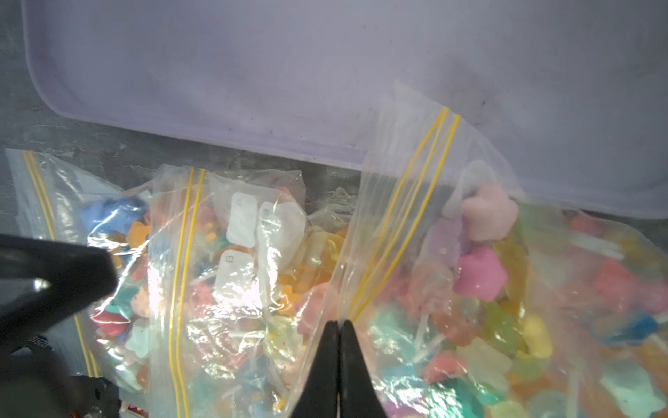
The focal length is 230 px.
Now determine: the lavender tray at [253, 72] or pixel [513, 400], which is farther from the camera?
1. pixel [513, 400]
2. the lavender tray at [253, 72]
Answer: 2. the lavender tray at [253, 72]
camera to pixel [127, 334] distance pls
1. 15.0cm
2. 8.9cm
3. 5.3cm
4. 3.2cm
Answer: 1. 15.0cm
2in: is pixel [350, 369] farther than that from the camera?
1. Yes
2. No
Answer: 1. Yes
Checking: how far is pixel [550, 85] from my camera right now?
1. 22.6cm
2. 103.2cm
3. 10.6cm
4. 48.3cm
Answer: 3. 10.6cm
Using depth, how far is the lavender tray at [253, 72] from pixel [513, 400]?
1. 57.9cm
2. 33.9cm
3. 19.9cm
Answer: 3. 19.9cm
